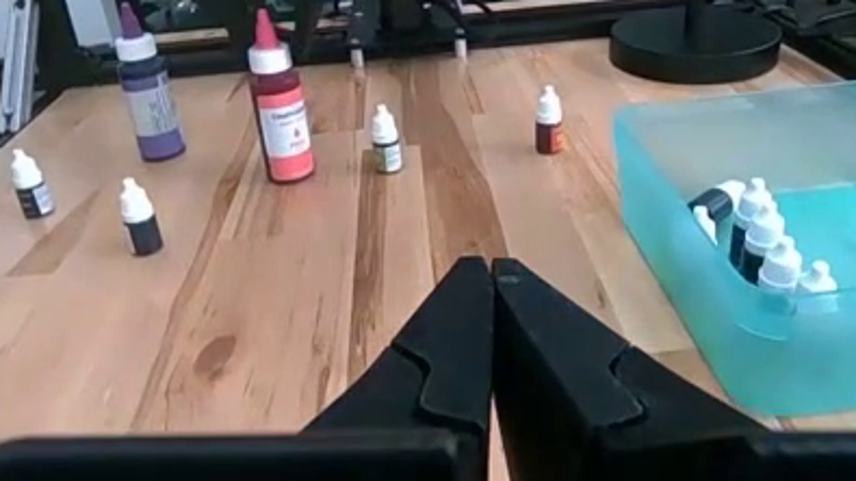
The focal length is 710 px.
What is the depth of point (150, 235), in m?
0.433
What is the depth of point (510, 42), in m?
0.757
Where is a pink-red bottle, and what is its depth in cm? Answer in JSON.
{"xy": [278, 100], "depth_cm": 47.9}
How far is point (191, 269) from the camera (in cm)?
41.7
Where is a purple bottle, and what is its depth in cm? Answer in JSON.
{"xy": [144, 76], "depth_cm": 53.0}
